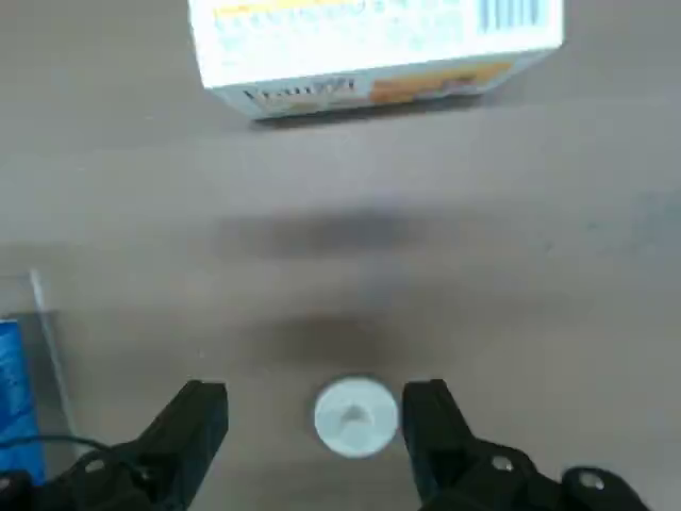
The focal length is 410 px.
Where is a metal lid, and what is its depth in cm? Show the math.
Position in the image: (356, 416)
Opposite edges: (356, 377), (356, 458)
Span in the image = 458 - 377 = 81 px
Physical span: about 6.0 cm
Depth = focal length * physical span / span in the image = 410 * 6.0 / 81 = 30.4 cm
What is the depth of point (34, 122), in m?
0.268
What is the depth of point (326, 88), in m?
0.204
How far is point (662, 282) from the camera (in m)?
0.288
